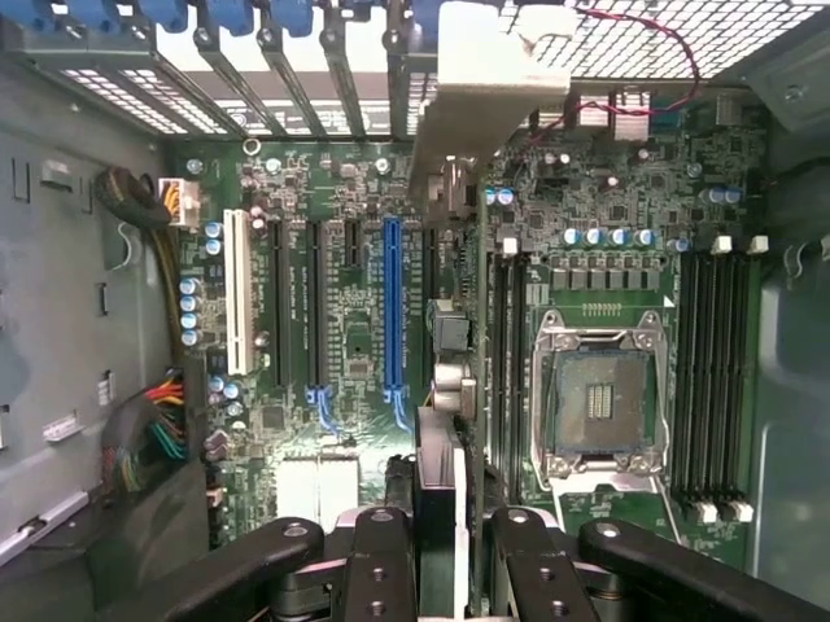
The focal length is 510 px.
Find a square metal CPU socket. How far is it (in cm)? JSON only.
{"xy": [601, 402], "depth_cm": 28.6}
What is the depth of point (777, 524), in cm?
27.5
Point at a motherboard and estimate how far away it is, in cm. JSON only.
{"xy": [318, 277], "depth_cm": 27.6}
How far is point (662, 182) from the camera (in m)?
0.28
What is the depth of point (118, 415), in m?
0.22
